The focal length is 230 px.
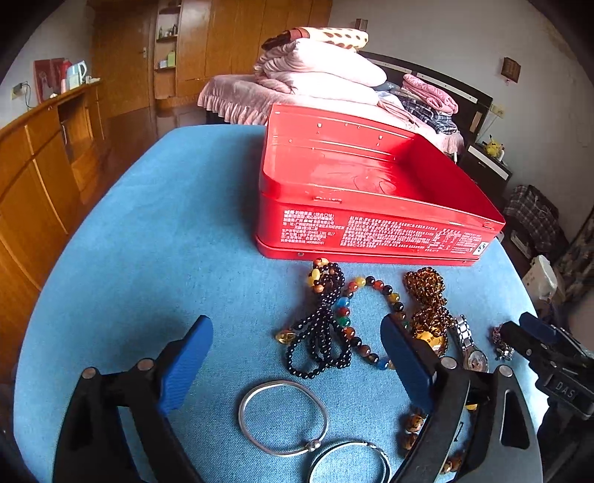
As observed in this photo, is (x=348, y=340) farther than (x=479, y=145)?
No

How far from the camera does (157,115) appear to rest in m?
2.180

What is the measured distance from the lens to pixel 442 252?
0.602ft

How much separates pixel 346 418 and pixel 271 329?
2.88 inches

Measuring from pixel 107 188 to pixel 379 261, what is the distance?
160.8 cm

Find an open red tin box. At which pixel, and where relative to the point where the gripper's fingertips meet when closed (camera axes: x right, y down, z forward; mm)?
[356, 178], offset (80, -133, 154)

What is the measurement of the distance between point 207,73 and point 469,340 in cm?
352.3

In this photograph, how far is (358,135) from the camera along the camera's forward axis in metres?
0.315

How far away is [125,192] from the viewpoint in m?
0.207

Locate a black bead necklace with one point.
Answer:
(319, 334)

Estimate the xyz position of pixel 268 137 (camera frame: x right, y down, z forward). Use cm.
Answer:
(-2.5, -9.9, 17.6)

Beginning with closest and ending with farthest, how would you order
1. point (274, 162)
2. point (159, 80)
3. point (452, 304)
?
point (452, 304) < point (274, 162) < point (159, 80)

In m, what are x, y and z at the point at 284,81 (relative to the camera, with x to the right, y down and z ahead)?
(-0.062, -0.860, 0.908)

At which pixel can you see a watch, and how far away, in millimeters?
[472, 346], 134 millimeters

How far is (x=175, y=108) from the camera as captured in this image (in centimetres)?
234.6

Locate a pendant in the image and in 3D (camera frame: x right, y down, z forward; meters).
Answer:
[427,305], at (0.101, 0.040, 0.153)

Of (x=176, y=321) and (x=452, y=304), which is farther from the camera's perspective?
(x=452, y=304)

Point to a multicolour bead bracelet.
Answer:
(371, 320)

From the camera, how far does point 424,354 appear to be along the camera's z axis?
0.071 metres

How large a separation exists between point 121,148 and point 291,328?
2287mm

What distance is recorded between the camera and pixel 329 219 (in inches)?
5.85

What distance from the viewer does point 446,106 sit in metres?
1.152
